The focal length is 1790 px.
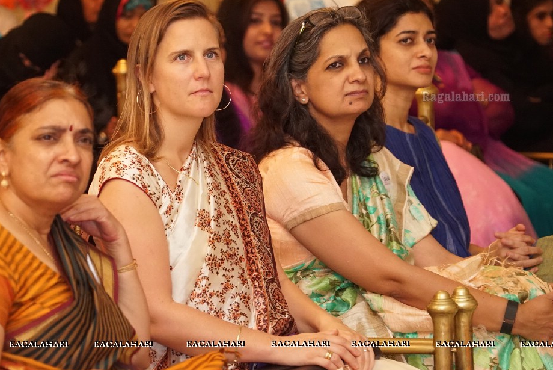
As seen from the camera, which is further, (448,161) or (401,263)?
(448,161)

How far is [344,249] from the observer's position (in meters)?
5.12

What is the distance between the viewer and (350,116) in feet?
18.5

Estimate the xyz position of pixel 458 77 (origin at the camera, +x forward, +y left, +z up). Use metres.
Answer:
(9.34, -0.95, 0.56)

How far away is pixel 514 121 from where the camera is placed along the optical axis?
10.1 m

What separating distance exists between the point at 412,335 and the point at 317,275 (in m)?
0.34

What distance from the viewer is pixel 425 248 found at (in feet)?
19.6

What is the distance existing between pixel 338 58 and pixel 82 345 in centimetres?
217

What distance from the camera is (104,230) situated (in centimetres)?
383

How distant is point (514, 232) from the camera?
5848 mm

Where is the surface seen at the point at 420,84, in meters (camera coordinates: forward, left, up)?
(6.49, -0.52, 0.36)

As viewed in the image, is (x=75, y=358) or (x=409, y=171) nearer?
(x=75, y=358)

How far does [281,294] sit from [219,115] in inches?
145

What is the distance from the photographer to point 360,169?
5746 mm

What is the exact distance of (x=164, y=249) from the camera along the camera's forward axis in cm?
430

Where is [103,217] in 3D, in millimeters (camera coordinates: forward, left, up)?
(3795, 368, -69)

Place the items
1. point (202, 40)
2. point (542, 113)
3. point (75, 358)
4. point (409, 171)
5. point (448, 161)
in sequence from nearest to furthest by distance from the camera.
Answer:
point (75, 358) < point (202, 40) < point (409, 171) < point (448, 161) < point (542, 113)

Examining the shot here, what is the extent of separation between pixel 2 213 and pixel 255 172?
158 cm

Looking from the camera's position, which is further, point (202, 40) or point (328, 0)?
point (328, 0)

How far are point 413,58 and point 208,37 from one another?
6.50ft

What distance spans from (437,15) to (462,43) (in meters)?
0.35

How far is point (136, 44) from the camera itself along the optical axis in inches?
184

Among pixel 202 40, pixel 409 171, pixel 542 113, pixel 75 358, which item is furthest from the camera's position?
pixel 542 113
